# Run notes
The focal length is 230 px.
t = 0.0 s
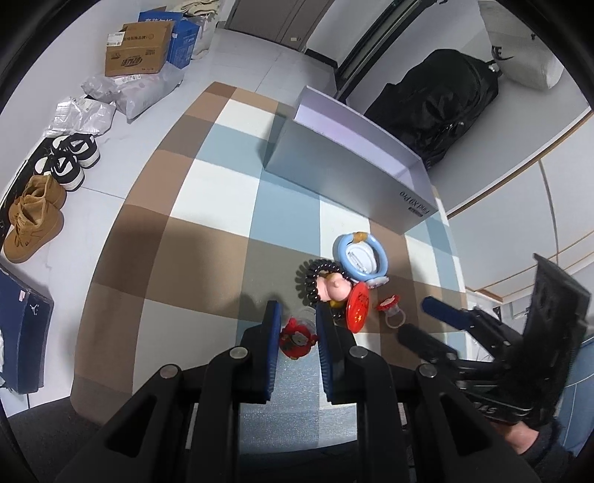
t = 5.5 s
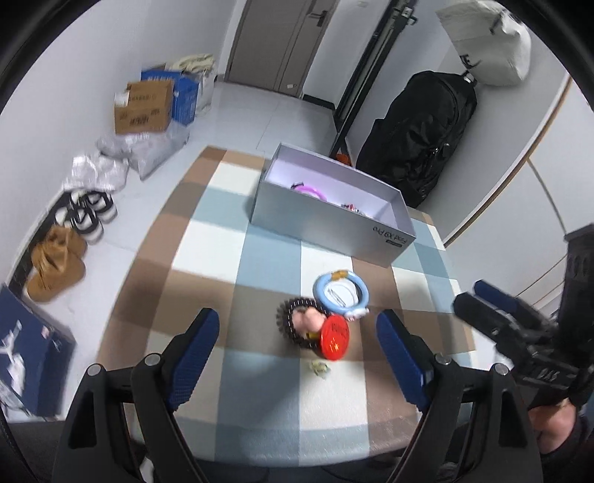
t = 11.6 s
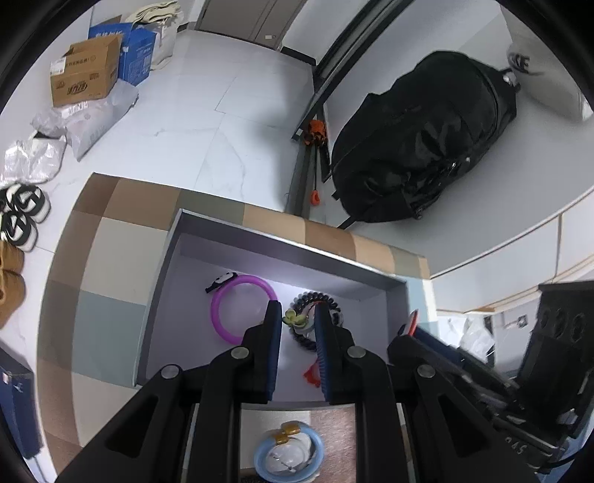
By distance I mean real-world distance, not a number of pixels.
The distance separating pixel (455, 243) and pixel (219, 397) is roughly 46 centimetres.
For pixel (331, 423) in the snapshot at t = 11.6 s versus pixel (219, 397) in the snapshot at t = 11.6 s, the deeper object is pixel (331, 423) in the snapshot at t = 11.6 s.
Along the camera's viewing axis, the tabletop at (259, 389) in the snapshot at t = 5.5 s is 15 centimetres out.
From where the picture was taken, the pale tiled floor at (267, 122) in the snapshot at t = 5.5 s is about 141 centimetres away.
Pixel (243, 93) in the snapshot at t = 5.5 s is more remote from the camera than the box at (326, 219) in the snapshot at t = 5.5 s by 151 centimetres.
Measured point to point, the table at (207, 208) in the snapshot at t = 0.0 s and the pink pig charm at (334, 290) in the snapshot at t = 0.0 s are 12 centimetres apart.
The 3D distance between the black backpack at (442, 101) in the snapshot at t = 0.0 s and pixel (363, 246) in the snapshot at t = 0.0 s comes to 43 centimetres.
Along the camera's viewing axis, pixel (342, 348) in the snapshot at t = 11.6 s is 8 centimetres out.
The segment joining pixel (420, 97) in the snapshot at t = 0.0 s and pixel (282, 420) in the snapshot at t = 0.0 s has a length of 63 centimetres.
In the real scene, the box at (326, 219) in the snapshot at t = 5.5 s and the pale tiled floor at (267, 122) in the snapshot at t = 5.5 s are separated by 149 centimetres, point to point.
